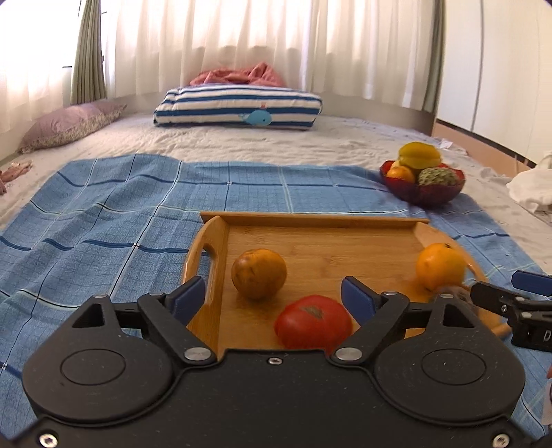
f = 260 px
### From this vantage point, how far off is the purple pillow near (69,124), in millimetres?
Estimated at 846 millimetres.

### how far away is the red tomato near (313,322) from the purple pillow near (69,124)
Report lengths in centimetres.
I get 129.0 centimetres.

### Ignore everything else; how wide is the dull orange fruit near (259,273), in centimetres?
About 5.4 centimetres across.

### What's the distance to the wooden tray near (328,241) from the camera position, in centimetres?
Maybe 35.2 centimetres.

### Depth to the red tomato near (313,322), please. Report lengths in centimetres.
I'd say 18.7 centimetres.

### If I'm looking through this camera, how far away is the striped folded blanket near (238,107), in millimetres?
968 millimetres.

